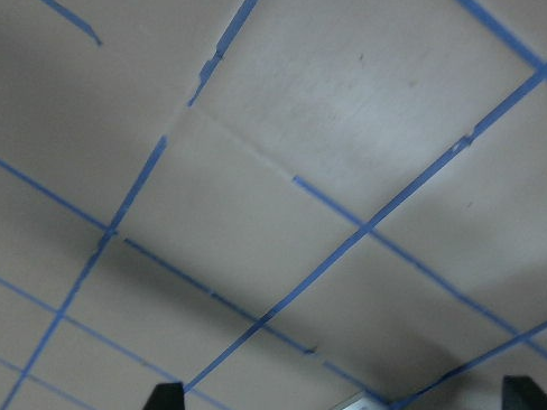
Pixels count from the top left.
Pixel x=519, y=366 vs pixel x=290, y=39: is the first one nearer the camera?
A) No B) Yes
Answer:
A) No
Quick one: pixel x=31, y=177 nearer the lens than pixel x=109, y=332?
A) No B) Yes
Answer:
B) Yes
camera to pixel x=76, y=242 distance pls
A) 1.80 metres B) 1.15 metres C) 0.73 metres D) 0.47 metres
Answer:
C) 0.73 metres
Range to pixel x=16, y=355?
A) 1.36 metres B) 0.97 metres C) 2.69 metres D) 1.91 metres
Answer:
B) 0.97 metres
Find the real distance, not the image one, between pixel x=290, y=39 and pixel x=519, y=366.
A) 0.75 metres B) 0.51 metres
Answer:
B) 0.51 metres
